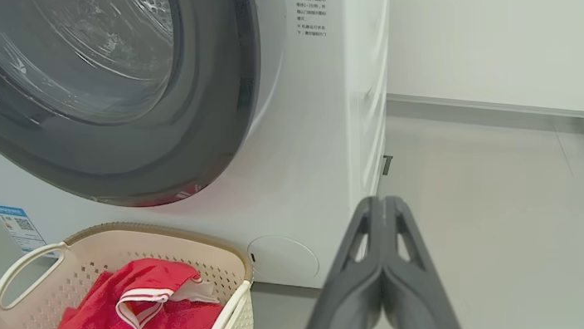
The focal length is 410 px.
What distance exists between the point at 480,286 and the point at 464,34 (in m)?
0.555

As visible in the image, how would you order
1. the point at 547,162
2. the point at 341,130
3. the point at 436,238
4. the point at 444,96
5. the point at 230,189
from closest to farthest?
the point at 341,130
the point at 230,189
the point at 436,238
the point at 547,162
the point at 444,96

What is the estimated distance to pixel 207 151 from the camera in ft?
1.376

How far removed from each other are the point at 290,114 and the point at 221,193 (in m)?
0.152

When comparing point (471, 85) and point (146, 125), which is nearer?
point (146, 125)

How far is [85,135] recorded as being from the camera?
0.483 meters

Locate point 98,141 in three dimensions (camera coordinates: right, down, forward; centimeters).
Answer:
(-20.6, -2.4, 47.9)

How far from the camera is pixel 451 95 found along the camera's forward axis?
0.957 meters

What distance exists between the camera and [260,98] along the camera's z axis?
429 millimetres

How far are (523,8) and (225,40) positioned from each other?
2.382ft

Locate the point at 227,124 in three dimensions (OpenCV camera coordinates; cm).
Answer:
(-5.8, -3.7, 39.1)

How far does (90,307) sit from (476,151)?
78.1 cm

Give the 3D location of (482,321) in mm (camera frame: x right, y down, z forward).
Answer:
(267, 225, 540)

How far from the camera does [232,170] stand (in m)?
0.491

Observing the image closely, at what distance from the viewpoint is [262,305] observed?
0.606 meters

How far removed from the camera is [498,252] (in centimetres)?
64.0

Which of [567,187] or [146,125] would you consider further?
[567,187]

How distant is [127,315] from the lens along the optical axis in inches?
19.36

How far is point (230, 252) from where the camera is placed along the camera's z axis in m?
0.526

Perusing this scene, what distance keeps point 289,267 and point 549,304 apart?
389mm

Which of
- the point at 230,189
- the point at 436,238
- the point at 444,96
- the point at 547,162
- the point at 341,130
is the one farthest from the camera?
the point at 444,96

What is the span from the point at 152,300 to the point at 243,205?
14.2 cm

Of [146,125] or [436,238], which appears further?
[436,238]
